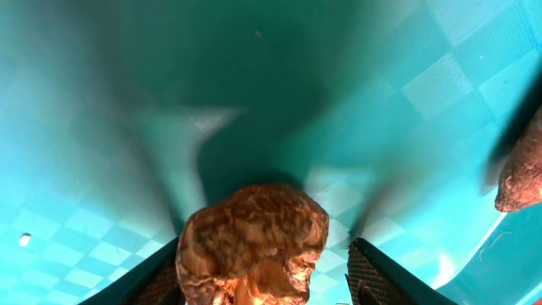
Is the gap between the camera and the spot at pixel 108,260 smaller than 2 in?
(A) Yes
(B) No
B
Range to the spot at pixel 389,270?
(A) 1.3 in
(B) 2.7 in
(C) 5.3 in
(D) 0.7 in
B
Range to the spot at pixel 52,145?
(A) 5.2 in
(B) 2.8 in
B
